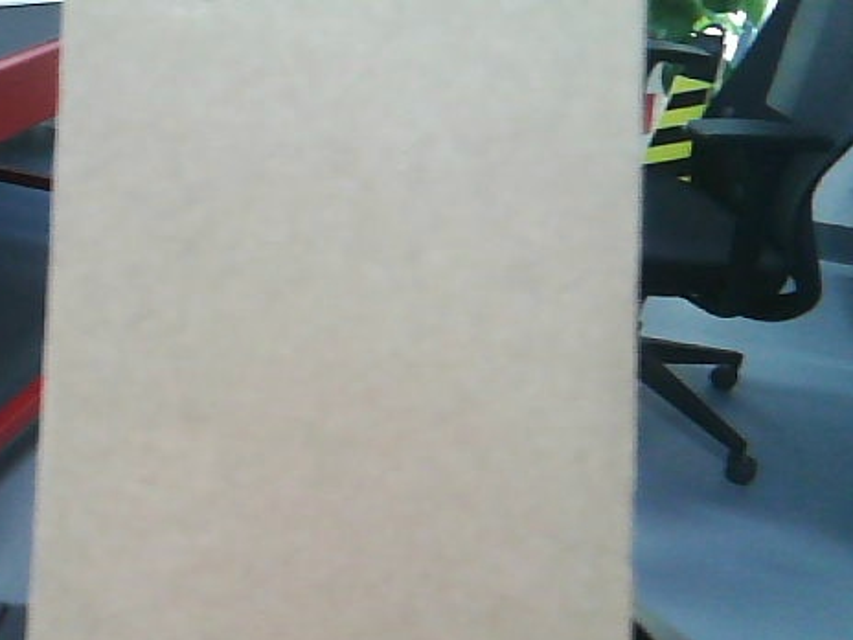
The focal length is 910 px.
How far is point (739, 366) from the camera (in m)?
1.997
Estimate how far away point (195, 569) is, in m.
0.073
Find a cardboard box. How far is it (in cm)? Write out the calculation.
Pixel: (331, 422)
Edge pixels: (40, 434), (635, 449)
Size in the image = sqrt((635 - 40)^2 + (449 - 434)^2) = 595 px
Real size ≈ 4.9 cm
Depth = focal length * real size / size in the image = 910 * 4.9 / 595 = 7.5 cm
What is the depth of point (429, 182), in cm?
7.5
